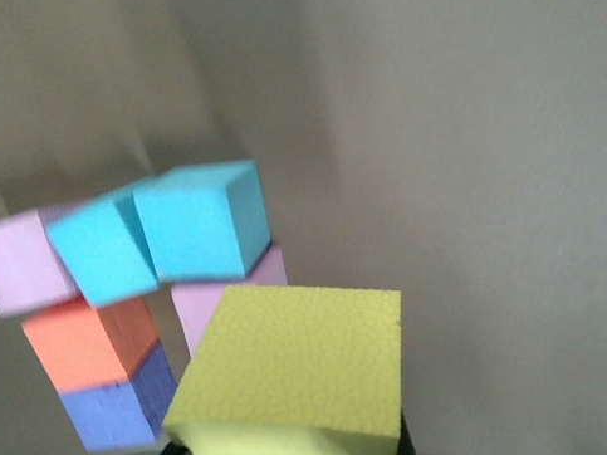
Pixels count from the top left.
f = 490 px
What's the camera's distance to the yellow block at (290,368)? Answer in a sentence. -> Seen from the camera, the yellow block at (290,368) lies at a depth of 12.7 centimetres.
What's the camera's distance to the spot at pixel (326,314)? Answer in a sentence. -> Seen from the camera, the spot at pixel (326,314) lies at a depth of 14.7 centimetres.
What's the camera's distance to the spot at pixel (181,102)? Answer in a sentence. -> Seen from the camera, the spot at pixel (181,102) lies at a depth of 33.5 centimetres.
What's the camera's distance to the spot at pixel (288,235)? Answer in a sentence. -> Seen from the camera, the spot at pixel (288,235) lies at a depth of 35.2 centimetres.
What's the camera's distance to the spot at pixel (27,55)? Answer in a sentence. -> Seen from the camera, the spot at pixel (27,55) lies at a depth of 34.9 centimetres.
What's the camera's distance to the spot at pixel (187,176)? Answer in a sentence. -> Seen from the camera, the spot at pixel (187,176) lies at a depth of 32.4 centimetres.
